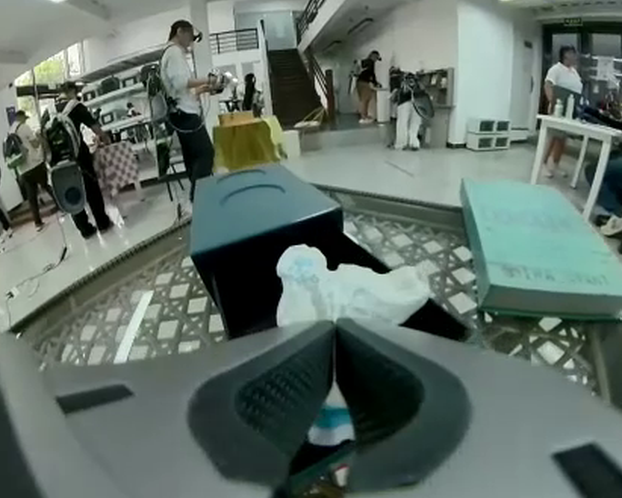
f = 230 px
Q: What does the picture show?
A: A gripper's jaws are close to a crumpled white item beside a dark blue box and a teal block-like object, with several people standing in a large room with a staircase behind.
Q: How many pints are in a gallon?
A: There are 8 pints in a gallon.
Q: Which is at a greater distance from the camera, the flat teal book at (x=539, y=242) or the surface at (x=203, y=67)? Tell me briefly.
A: The farther one is the surface at (x=203, y=67).
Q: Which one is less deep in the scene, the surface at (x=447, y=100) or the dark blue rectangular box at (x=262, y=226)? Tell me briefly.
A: The dark blue rectangular box at (x=262, y=226), it seems.
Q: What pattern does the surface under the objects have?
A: It has a crisscross lattice pattern with light patches showing between the strips.
